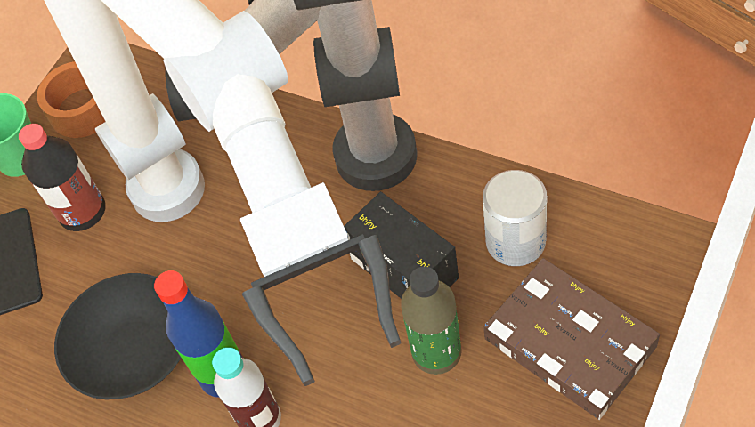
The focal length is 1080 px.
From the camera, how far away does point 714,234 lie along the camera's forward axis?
75.0 cm

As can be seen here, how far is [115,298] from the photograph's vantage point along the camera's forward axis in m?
1.35

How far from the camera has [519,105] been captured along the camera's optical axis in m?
2.47

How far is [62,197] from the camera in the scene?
1364 mm

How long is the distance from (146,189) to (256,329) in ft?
0.80

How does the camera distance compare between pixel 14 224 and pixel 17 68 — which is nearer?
pixel 14 224

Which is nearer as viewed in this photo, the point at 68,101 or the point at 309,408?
the point at 309,408

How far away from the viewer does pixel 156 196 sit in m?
1.40

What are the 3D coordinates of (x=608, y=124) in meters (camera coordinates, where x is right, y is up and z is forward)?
(0.517, 0.198, 2.416)

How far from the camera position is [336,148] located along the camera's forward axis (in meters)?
1.41

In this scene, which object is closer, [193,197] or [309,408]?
[309,408]

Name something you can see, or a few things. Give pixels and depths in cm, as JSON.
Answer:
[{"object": "bottle", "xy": [193, 328], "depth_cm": 114.8}, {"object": "bowl", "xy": [116, 339], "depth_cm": 133.5}]

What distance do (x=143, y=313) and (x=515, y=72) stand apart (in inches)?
55.31

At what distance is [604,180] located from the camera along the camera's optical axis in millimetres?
2341

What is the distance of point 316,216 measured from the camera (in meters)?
0.90

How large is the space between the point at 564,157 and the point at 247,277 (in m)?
1.19

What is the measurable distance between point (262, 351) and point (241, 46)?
485mm

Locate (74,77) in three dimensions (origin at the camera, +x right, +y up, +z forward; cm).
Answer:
(-43.3, 19.4, 154.0)
